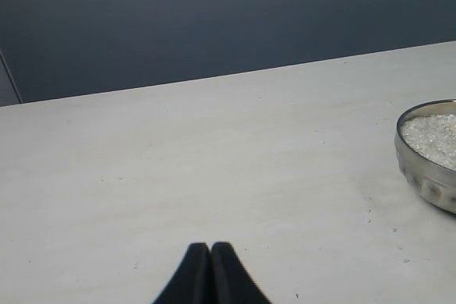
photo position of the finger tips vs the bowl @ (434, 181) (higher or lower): lower
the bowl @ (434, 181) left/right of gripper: right
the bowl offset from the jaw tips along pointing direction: 9 inches
